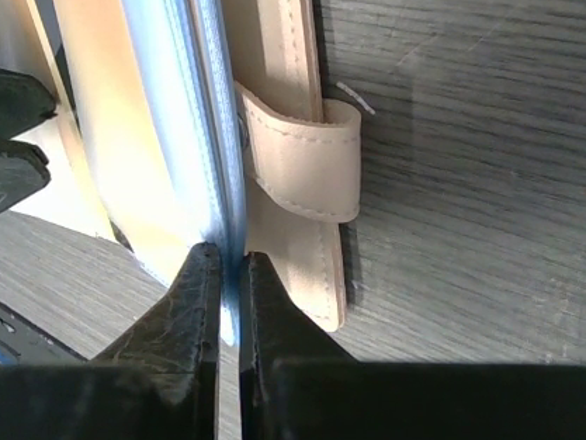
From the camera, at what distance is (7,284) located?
0.306 meters

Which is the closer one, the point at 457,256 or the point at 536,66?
the point at 536,66

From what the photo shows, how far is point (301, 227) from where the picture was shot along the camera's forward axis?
0.464 feet

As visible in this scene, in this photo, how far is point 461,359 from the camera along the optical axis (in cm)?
14.8

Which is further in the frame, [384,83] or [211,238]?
[211,238]

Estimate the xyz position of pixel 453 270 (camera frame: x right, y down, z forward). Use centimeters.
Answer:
(3.4, 1.1, 13.4)

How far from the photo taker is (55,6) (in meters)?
0.143

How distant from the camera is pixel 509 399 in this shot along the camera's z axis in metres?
0.035

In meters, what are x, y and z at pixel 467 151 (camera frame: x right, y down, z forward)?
(0.032, -0.013, 0.116)

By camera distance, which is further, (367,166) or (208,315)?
(367,166)

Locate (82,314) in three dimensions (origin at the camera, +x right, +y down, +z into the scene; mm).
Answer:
(-95, 42, 269)

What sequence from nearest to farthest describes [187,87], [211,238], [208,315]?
[208,315] → [187,87] → [211,238]

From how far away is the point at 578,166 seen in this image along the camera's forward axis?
106 mm

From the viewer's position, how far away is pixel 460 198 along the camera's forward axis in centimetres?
12.3

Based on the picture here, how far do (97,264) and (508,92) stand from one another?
17.4 cm

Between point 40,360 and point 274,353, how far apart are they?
0.983 ft

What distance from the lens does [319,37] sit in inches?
4.71

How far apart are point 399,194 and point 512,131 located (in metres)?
0.029

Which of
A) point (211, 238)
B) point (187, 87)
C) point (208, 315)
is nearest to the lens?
point (208, 315)

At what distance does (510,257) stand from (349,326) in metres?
0.054

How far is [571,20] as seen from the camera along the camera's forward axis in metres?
0.094

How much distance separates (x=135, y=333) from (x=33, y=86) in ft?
0.364

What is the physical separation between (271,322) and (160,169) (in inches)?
2.53
